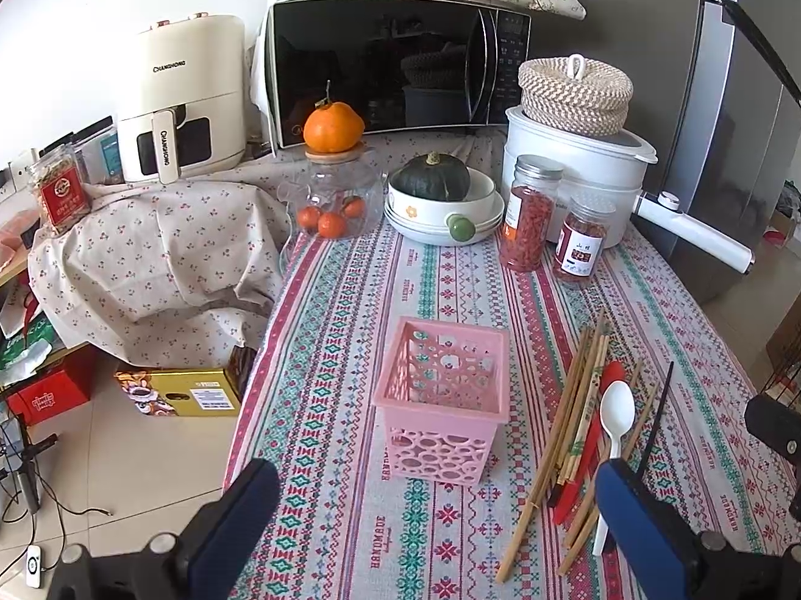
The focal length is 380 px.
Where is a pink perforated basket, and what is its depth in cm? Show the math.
Location: (443, 384)
Edge pixels: (430, 479), (453, 323)
Span in the image = √((453 - 430)² + (479 - 323)²) = 158 px
Actual span ≈ 11.6 cm
Distance from the camera = focal length × actual span / span in the image = 380 × 11.6 / 158 = 27.9 cm
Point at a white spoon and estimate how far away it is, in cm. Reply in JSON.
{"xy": [619, 400], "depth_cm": 31.4}
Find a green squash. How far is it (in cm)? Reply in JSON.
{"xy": [436, 178], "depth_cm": 45.2}
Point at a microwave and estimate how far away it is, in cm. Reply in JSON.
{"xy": [412, 60], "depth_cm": 45.9}
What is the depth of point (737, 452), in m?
0.29
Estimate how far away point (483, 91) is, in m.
0.54
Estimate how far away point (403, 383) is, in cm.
27.0
